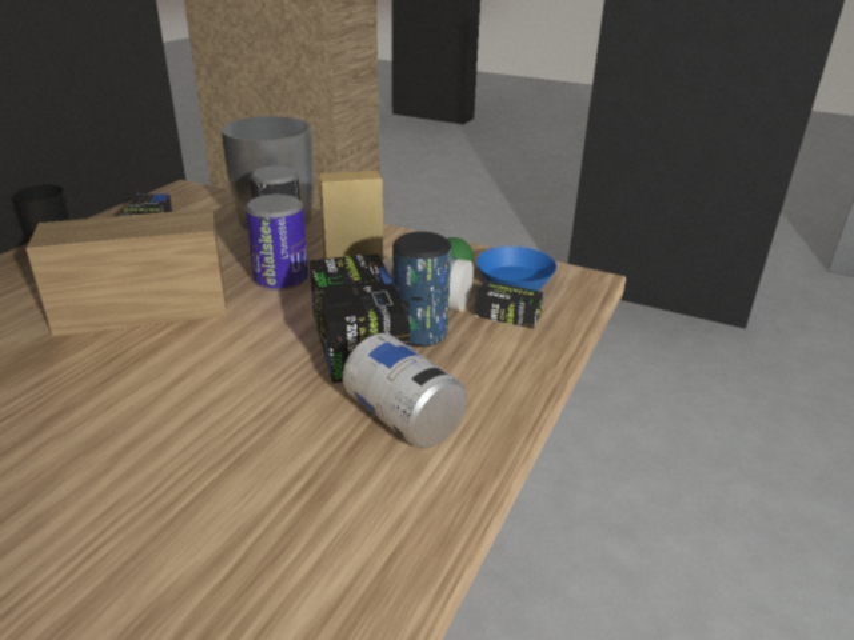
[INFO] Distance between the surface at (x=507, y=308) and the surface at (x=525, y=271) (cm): 15
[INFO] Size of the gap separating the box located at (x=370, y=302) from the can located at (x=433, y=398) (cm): 1
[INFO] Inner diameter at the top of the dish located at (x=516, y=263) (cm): 11
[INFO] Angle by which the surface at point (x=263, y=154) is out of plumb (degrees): 0
